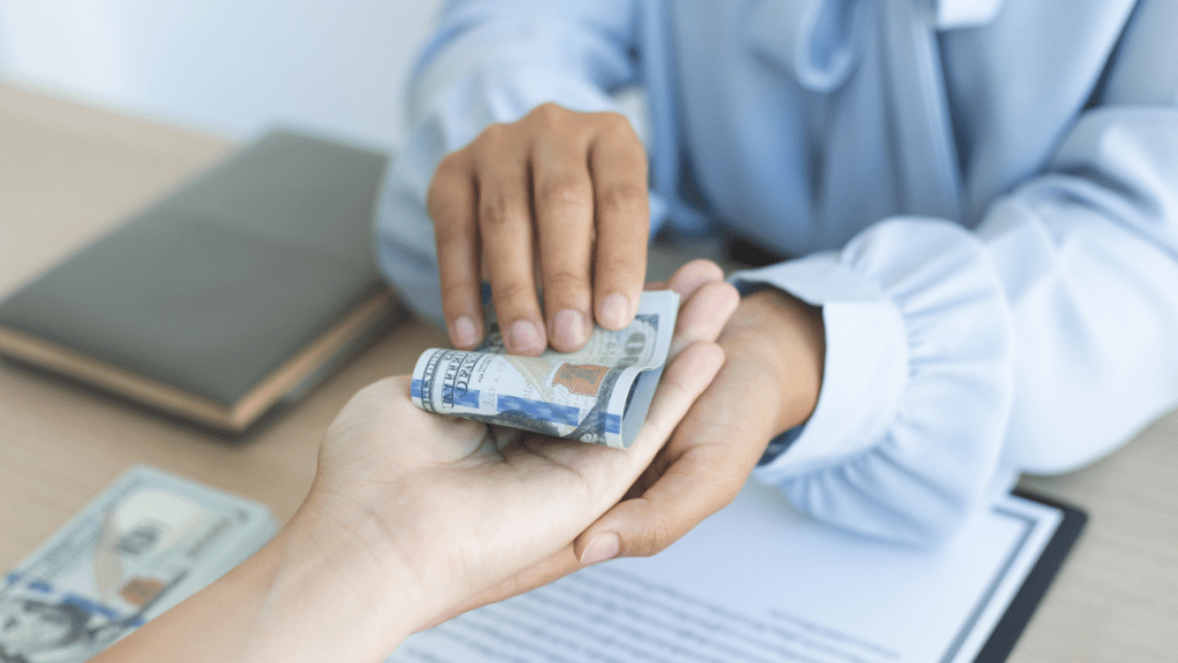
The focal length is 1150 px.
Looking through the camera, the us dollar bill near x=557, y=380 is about 45.4 cm away.
